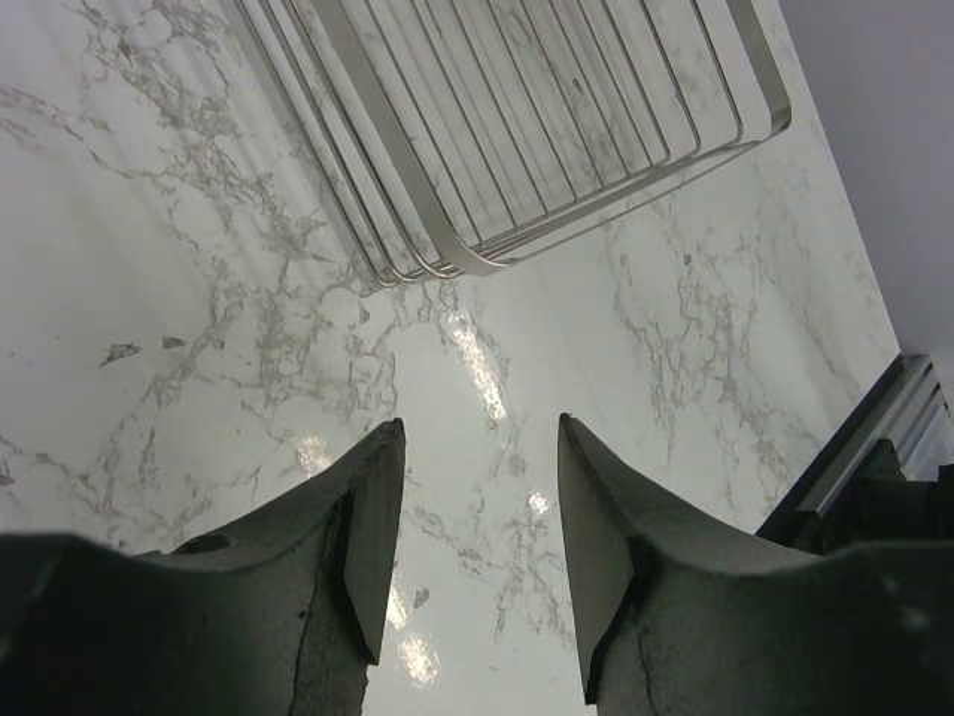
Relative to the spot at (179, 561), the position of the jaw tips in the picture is higher.
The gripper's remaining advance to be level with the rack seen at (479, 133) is 27 centimetres.
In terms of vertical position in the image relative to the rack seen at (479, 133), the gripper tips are further down.
